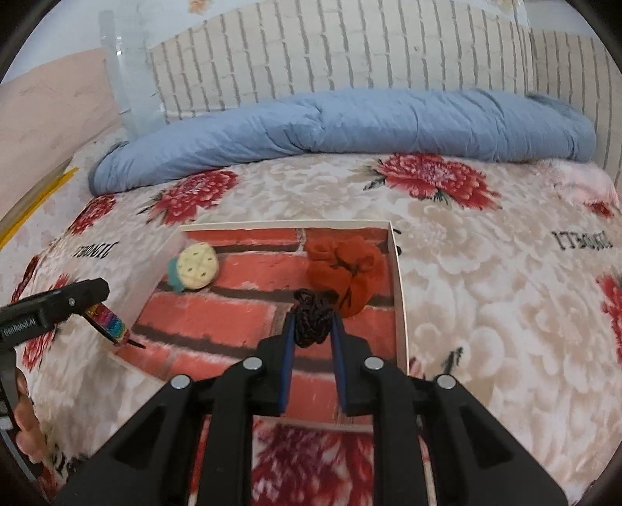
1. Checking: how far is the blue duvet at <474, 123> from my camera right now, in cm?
45.2 centimeters
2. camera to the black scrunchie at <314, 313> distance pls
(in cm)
12.0 centimeters
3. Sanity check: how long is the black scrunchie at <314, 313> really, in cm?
2.8 centimeters
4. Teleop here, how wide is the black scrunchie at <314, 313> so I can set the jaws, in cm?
1.8 centimeters
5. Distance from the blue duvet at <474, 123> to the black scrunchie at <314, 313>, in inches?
25.9 inches
